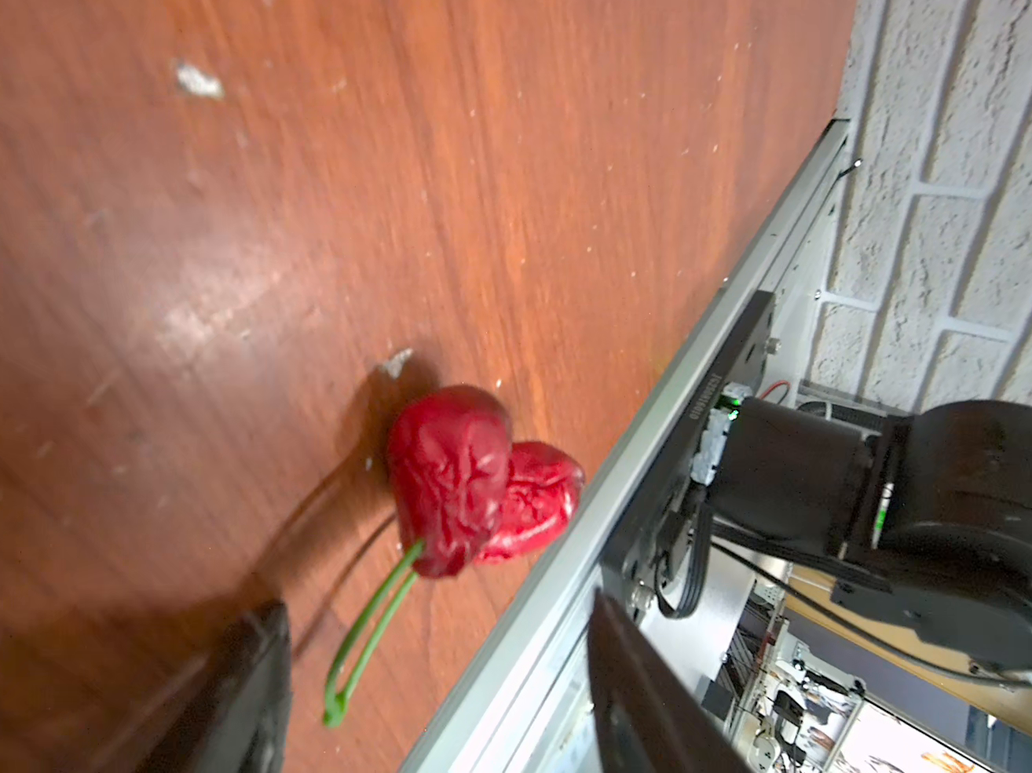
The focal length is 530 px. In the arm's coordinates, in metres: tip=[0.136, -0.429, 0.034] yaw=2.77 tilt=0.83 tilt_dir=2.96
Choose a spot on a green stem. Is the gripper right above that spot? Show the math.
Green stem: pixel (338, 699)
Going straight down, the gripper lands at: (361, 561)
Gap right in the image ~ -0.010 m
Gap up in the image ~ -0.024 m
Image right, in the arm's axes = (cos(yaw), sin(yaw)) = (cos(2.77), sin(2.77)) = (-0.932, 0.363)
Image up, in the arm's axes = (-sin(yaw), cos(yaw)) = (-0.363, -0.932)
Move = gap right * image right + gap up * image up = -0.010 * (-0.932, 0.363) + (-0.024) * (-0.363, -0.932) = (0.018, 0.019) m
Goal = tip + move = (0.136, -0.429) + (0.018, 0.019) = (0.154, -0.410) m
Length of the move = sqrt(0.018**2 + 0.019**2) = 0.026 m
Lined up (within 0.02 m)? 0.026 >= 0.02, so no
